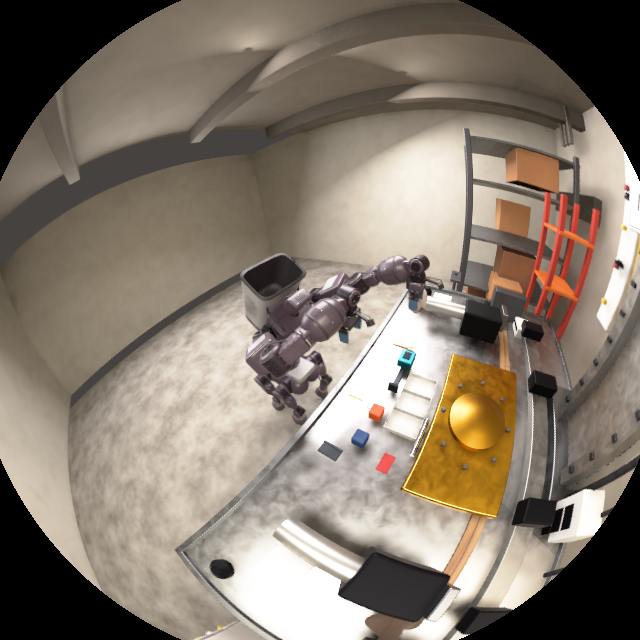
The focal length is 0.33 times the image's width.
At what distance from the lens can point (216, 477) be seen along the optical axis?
1.309m

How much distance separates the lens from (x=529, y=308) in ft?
7.926

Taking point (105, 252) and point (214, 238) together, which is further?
point (214, 238)

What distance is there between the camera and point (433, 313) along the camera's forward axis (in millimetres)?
1337

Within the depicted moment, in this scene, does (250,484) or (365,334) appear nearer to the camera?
(250,484)

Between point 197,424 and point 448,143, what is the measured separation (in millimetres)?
5212

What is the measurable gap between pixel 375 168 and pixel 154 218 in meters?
4.604

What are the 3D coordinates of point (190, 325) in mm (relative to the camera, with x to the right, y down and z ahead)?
(-2464, 105, 3479)

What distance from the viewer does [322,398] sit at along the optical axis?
1.882 metres

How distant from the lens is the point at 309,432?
0.815 m

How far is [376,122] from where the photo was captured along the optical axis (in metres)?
2.489

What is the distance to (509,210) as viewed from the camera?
143.9cm

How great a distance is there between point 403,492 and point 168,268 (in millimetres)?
5224

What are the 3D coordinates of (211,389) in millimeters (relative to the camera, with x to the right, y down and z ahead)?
(-1288, 825, 2174)

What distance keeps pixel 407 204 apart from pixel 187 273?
16.151 ft

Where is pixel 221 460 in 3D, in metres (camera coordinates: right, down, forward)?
(-0.887, 1.266, 1.452)

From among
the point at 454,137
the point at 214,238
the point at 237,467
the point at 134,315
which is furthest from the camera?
the point at 214,238

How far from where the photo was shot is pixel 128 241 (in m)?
2.809

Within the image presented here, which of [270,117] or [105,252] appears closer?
[270,117]

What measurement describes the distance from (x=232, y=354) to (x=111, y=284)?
3286mm

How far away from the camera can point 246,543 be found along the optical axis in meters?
0.411

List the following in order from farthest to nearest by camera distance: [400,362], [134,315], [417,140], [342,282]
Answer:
[134,315], [417,140], [342,282], [400,362]

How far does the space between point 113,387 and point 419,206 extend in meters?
6.290
